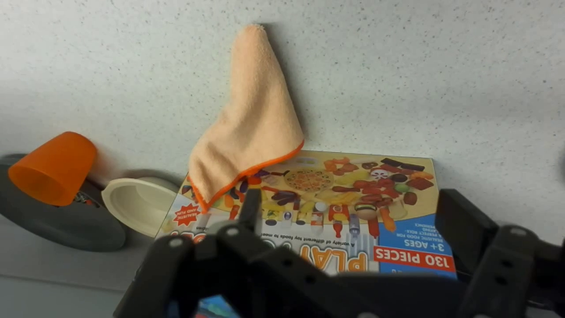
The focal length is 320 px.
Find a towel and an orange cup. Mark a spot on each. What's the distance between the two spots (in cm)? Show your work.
Towel: pixel (254, 137), depth ≈ 33.1 cm
Orange cup: pixel (47, 173), depth ≈ 38.1 cm
Offset across the image ≈ 25.0 cm
Depth offset = 38.1 - 33.1 = 5.0 cm
Straight-line distance = sqrt(offset across the image^2 + depth offset^2) = sqrt(25.0^2 + 5.0^2) = 25.5 cm
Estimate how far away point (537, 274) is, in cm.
11.1
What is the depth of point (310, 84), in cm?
32.4
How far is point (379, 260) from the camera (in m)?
0.280
